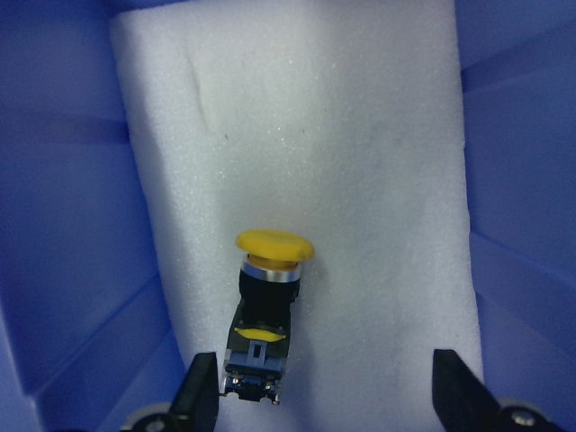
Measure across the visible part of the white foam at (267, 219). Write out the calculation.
Actual span: about 16.6 cm
Edge pixels: (153, 228), (466, 204)
Apparent span = sqrt((466 - 153)^2 + (228 - 204)^2) = 314 px
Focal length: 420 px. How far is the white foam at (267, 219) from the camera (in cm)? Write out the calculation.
Distance = focal length * actual span / apparent span = 420 * 16.6 / 314 = 22.2 cm
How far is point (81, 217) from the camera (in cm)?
16.5
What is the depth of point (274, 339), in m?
0.193
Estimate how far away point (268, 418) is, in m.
0.238
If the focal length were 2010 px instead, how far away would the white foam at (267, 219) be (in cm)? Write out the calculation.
Distance = focal length * actual span / apparent span = 2010 * 16.6 / 314 = 106.3 cm
